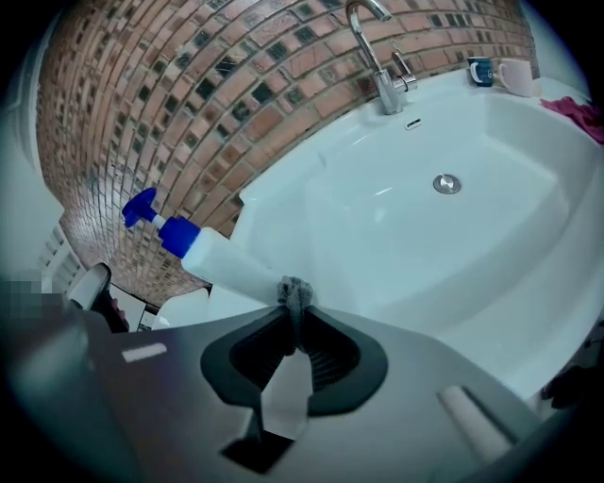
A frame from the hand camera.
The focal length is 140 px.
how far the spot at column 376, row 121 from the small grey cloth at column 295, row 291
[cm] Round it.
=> Just about 40 cm.
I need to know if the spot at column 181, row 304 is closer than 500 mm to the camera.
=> No.
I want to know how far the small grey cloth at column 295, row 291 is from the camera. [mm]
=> It's about 105 mm away.
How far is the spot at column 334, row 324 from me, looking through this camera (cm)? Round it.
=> Depth: 7 cm.
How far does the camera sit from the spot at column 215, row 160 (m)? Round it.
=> About 0.37 m from the camera.
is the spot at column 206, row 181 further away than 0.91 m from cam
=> No.
